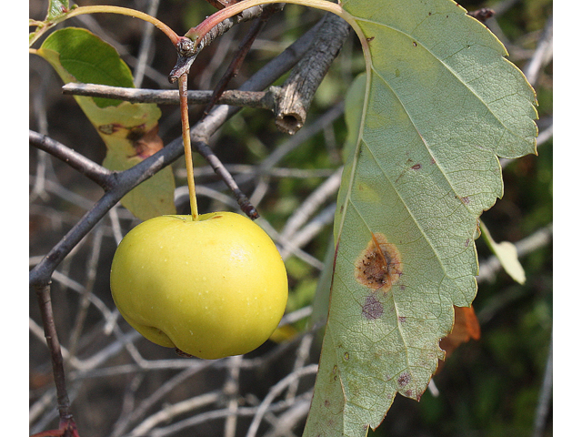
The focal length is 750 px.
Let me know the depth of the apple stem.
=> 11.9 cm.
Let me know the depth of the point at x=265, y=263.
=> 11.9 cm.
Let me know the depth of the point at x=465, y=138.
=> 12.3 cm.
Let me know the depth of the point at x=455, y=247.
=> 12.2 cm.
